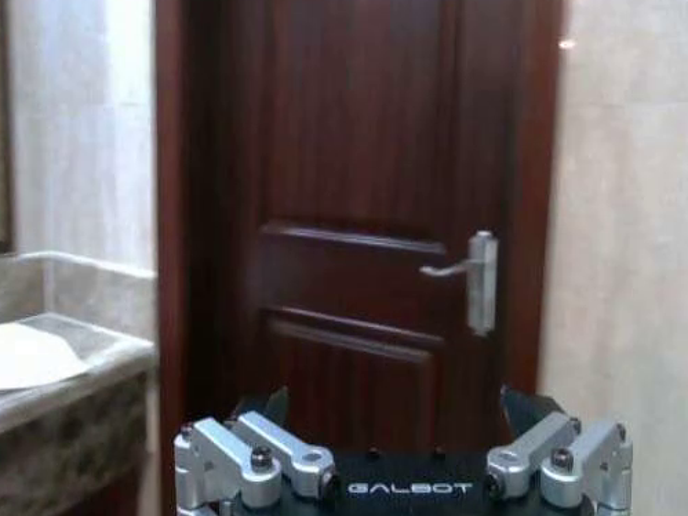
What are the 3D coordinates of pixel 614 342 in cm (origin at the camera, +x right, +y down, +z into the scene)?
(42.2, 9.9, 67.4)

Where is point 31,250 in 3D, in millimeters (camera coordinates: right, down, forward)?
(-786, -15, 1176)

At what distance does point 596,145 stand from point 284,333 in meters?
0.702

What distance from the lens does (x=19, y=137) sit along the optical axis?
1.137 metres

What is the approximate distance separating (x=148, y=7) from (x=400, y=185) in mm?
655

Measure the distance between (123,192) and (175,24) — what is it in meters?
0.332

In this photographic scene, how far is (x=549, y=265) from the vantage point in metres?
0.702

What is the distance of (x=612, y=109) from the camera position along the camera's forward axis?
2.144 feet

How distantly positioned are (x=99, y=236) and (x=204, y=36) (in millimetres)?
454

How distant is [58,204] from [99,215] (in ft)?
0.482

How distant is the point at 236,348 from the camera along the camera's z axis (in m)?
1.112

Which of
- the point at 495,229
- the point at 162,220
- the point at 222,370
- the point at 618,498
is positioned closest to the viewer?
the point at 618,498

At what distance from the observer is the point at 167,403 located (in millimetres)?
1068

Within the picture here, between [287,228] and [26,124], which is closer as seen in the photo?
[287,228]

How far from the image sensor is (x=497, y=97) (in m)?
0.815

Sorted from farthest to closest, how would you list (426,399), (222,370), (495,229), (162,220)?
(222,370)
(162,220)
(426,399)
(495,229)

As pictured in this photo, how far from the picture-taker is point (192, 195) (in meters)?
1.030

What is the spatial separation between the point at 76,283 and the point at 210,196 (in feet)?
1.295

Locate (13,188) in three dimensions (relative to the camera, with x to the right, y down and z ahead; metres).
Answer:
(-0.783, -0.124, 1.110)

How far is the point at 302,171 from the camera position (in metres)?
1.002

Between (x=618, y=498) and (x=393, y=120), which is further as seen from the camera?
(x=393, y=120)

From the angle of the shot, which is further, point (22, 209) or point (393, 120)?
point (22, 209)

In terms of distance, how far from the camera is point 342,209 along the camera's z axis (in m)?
0.969
